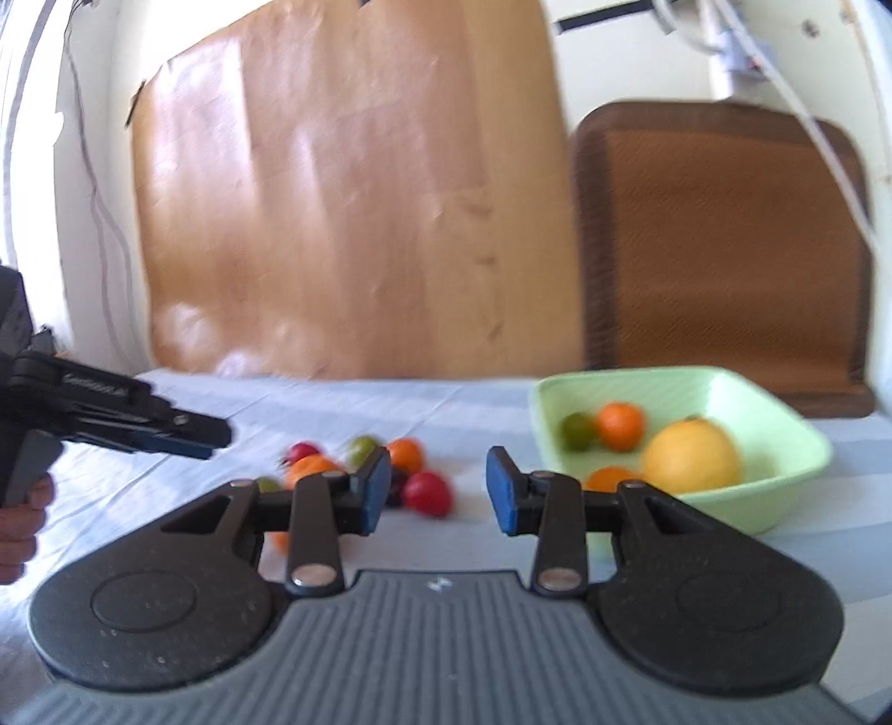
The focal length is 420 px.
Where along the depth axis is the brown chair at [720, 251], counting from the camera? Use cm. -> 33.9 cm
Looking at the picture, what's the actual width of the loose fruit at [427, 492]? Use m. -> 0.032 m
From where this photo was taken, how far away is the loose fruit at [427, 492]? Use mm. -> 238 mm
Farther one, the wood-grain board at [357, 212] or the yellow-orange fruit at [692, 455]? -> the wood-grain board
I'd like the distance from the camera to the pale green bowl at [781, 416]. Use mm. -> 204 mm
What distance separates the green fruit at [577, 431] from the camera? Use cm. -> 29.1 cm
